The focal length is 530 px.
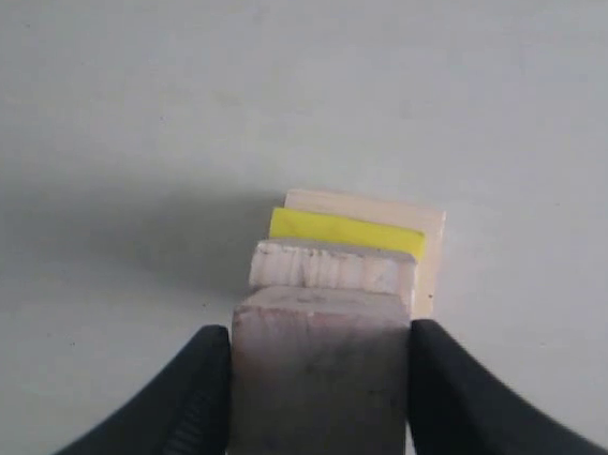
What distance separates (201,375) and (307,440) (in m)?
0.03

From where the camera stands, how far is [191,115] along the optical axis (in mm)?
360

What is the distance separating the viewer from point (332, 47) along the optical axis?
1.119 feet

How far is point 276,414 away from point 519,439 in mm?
34

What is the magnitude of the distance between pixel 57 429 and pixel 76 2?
0.993 feet

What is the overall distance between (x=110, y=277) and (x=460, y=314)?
0.778 ft

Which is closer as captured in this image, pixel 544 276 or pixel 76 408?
pixel 544 276

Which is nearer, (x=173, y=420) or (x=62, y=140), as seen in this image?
(x=173, y=420)

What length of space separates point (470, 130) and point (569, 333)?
5.35 inches

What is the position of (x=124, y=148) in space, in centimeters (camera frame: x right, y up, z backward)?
(-12.5, 5.5, -37.0)

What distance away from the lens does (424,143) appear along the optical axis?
13.04 inches

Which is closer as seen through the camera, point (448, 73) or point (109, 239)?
point (448, 73)

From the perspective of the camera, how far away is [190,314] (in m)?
0.36

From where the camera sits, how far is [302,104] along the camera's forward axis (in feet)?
1.13

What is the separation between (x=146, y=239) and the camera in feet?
1.21

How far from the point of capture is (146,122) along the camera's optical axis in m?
0.37

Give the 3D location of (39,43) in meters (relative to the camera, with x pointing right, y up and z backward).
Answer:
(-0.189, 0.132, -0.380)

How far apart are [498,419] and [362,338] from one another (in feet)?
0.12

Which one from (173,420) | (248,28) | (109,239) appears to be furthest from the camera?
(109,239)

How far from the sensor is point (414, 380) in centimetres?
10.7

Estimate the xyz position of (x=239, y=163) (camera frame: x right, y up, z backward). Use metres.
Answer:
(-0.043, 0.043, -0.354)

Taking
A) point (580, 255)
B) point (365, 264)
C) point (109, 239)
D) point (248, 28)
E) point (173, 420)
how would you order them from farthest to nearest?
point (109, 239) > point (248, 28) > point (580, 255) > point (365, 264) > point (173, 420)

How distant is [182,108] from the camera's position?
0.36 m
